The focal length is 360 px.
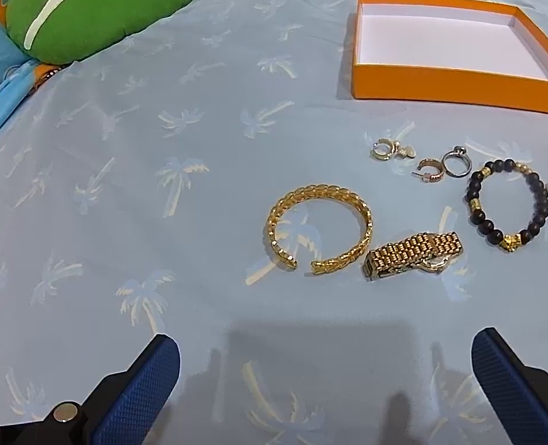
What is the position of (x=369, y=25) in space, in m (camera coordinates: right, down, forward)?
(0.105, -0.234, 0.370)

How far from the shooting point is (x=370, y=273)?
18.1cm

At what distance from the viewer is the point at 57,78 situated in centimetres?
48.1

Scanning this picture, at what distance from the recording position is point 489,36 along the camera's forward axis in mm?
326

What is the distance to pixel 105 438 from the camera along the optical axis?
6.6 cm

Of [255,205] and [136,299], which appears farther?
[255,205]

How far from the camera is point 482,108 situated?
24.9 centimetres

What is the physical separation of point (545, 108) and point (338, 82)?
0.613 feet

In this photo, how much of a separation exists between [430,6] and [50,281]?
48.6 cm

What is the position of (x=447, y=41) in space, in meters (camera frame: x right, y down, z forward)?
(0.183, -0.201, 0.325)

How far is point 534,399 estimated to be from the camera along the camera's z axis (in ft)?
0.201

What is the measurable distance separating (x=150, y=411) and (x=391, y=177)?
0.624 feet

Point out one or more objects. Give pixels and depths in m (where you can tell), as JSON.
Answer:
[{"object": "gold watch", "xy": [413, 254], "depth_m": 0.173}, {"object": "silver ring", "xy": [457, 161]}, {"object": "empty orange box", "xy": [463, 88], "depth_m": 0.243}, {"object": "black bead bracelet", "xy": [507, 202]}, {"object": "gold cuff bangle", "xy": [319, 228]}]

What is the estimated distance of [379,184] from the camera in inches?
8.58

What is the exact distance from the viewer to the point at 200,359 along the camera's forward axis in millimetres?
172

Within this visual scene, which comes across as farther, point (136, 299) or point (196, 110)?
point (196, 110)

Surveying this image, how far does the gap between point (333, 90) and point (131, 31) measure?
428 millimetres

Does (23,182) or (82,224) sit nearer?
(82,224)
